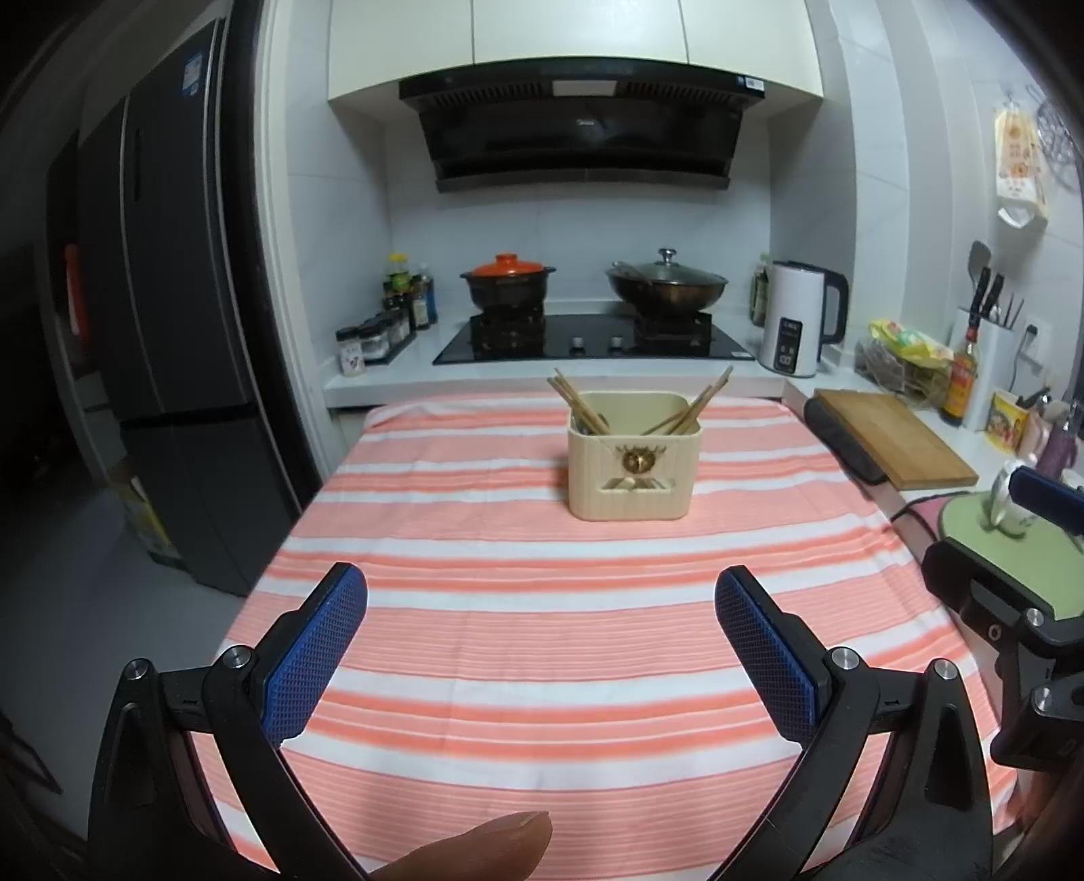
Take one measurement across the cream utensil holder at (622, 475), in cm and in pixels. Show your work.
Actual size ≈ 15.6 cm
Opposite edges: (569, 456), (698, 456)
Size in the image = 698 − 569 = 129 px
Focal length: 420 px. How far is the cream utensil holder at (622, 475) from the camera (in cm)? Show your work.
Depth = focal length × actual size / size in the image = 420 × 15.6 / 129 = 50.8 cm
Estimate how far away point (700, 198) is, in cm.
109.6
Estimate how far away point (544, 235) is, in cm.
120.3
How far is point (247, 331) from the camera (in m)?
0.72
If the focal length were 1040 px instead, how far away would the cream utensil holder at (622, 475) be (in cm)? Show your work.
Depth = focal length × actual size / size in the image = 1040 × 15.6 / 129 = 125.8 cm
